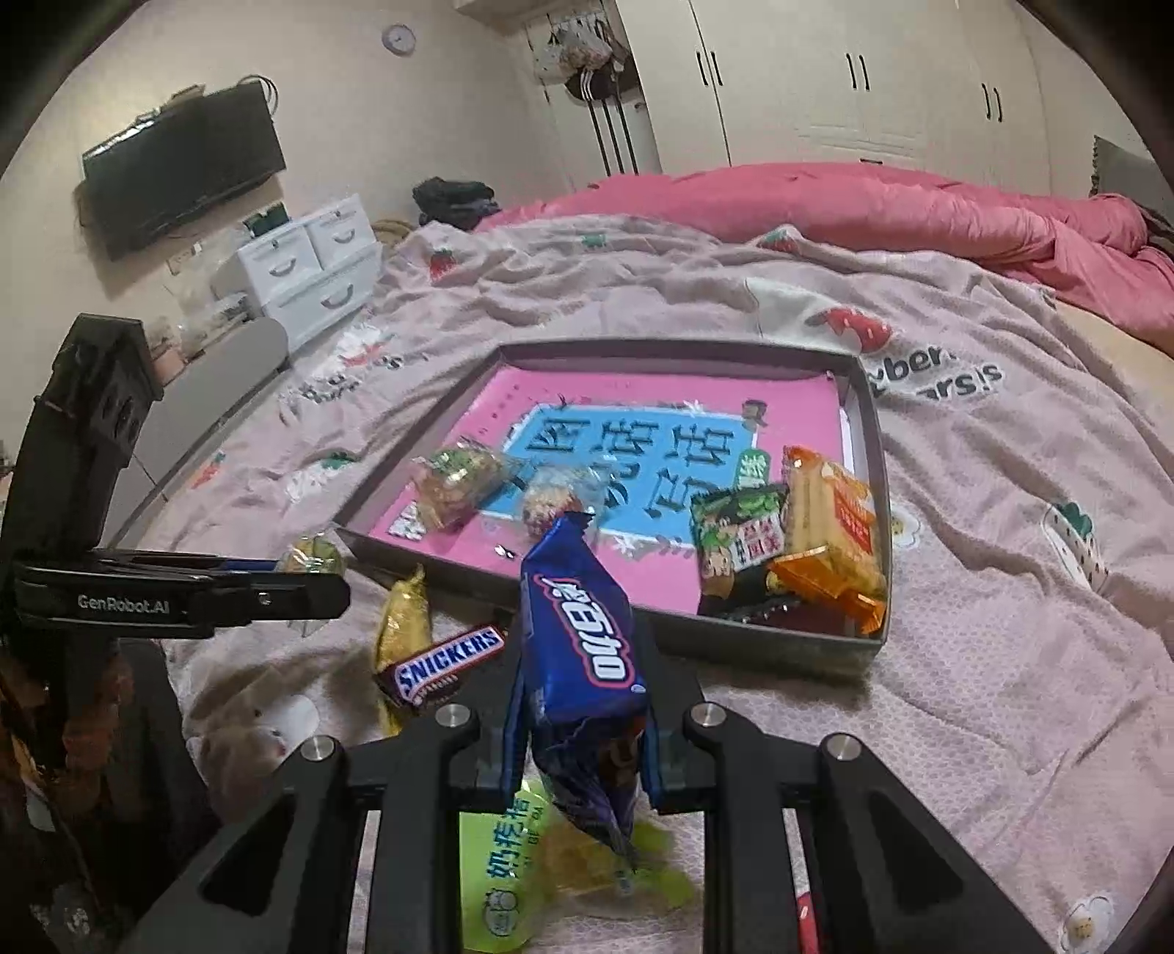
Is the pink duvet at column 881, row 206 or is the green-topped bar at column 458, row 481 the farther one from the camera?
the pink duvet
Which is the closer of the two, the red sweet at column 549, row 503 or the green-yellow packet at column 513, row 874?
the green-yellow packet
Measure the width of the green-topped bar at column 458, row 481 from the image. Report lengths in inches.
about 2.4 inches
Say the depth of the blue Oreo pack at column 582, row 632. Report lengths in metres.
about 0.091 metres
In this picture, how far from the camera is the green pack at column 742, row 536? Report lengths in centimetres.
about 18.5 centimetres
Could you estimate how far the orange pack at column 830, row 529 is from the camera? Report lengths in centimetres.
about 15.2 centimetres
